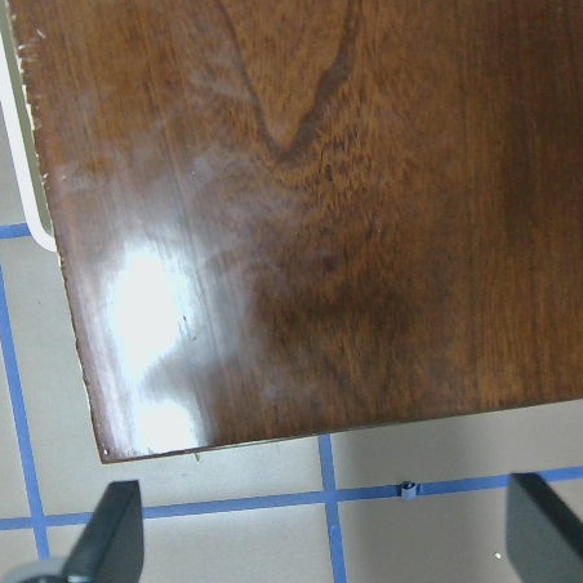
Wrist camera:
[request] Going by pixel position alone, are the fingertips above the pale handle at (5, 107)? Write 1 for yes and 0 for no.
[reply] 0
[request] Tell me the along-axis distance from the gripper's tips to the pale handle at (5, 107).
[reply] 5.8 in
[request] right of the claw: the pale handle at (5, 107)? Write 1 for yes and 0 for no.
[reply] 0
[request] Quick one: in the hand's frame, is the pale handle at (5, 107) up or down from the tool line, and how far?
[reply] up: 4.9 in
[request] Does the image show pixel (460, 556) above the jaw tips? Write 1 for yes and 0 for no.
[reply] 0
